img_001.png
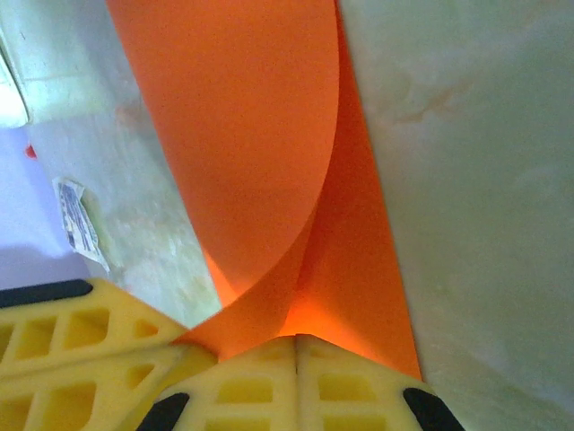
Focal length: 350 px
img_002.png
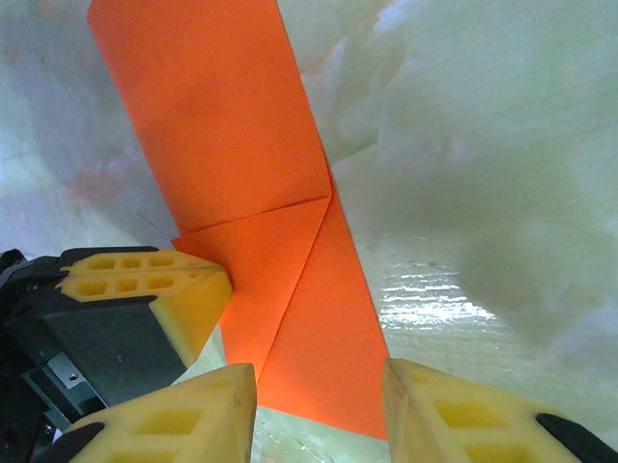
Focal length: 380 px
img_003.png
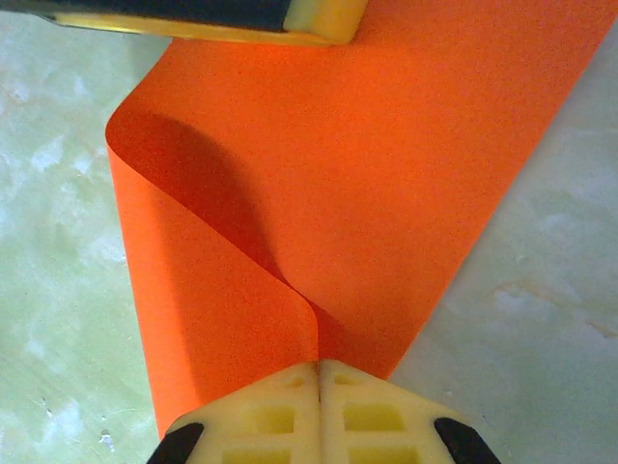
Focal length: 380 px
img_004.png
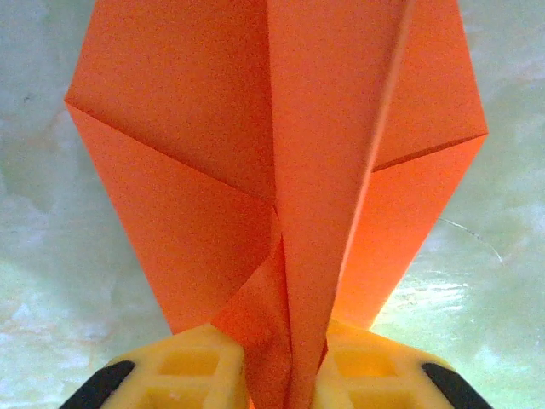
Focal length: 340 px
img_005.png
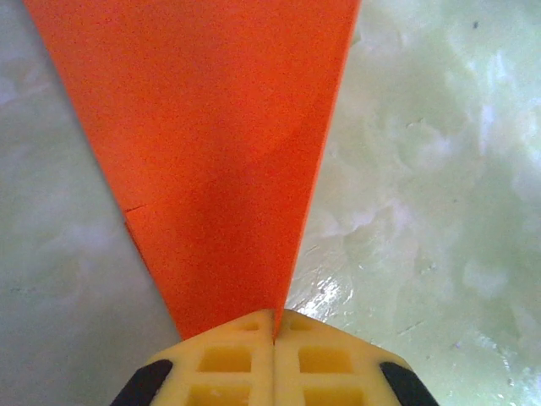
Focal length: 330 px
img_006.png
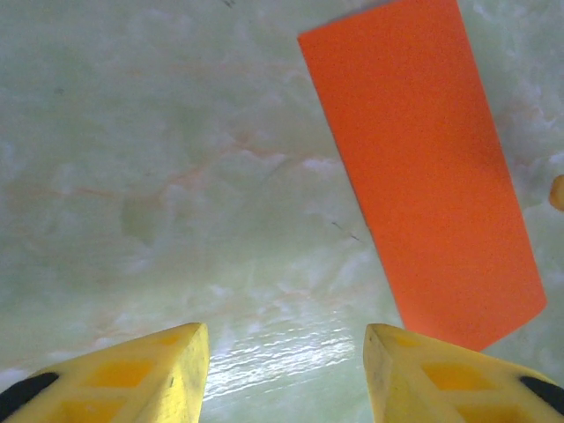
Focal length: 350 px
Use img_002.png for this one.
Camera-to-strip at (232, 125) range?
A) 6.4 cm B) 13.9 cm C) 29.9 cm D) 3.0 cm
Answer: B)
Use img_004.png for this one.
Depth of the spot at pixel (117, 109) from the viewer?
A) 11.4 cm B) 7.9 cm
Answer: B)
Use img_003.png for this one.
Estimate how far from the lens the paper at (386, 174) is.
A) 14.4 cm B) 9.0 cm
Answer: B)
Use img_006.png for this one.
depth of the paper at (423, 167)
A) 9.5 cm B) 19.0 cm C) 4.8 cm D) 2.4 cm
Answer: B)
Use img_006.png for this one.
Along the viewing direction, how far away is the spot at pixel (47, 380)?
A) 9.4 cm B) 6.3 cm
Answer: B)
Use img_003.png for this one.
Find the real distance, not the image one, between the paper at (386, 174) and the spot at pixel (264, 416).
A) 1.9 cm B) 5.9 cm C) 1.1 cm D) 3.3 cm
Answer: B)
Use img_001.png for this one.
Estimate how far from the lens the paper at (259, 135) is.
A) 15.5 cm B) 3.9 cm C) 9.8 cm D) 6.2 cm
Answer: C)
